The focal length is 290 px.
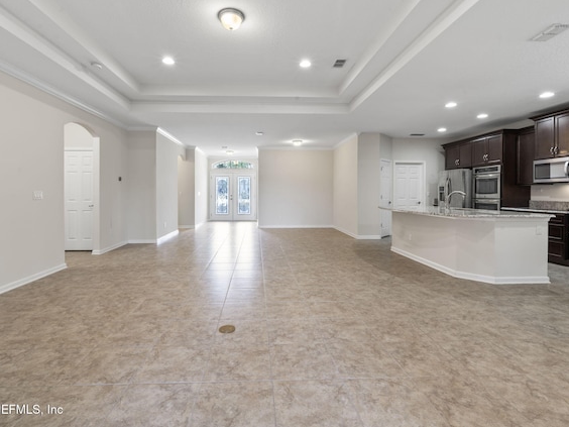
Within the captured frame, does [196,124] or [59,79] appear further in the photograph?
[196,124]

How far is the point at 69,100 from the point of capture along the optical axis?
4.39 m

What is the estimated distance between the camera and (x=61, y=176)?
429 cm

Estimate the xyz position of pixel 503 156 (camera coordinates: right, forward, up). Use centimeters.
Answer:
(447, 607, 115)

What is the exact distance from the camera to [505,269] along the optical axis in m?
3.85

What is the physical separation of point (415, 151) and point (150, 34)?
23.1 ft

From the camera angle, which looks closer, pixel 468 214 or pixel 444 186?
pixel 468 214

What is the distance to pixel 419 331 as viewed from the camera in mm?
2489

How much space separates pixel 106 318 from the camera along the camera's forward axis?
2.64 m

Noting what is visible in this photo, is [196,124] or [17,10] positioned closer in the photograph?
[17,10]

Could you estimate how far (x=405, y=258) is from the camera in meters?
5.25

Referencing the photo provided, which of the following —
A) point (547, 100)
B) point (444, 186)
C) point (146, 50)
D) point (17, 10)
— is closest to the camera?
point (17, 10)

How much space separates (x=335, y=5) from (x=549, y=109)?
4957 millimetres

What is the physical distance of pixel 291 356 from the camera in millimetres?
2067

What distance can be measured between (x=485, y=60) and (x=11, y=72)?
560cm

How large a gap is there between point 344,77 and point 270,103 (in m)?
1.37

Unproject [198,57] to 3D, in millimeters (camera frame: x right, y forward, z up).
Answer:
(-1173, 3860, 2112)

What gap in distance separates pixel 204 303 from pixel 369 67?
3.63 meters

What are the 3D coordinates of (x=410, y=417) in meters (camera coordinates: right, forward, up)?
(0.65, 1.52, -1.06)

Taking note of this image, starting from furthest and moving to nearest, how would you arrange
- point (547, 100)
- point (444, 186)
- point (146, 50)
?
point (444, 186)
point (547, 100)
point (146, 50)

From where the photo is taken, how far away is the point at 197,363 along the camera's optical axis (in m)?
1.96

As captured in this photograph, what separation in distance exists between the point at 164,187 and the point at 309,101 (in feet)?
13.8

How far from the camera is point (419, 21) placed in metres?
2.89
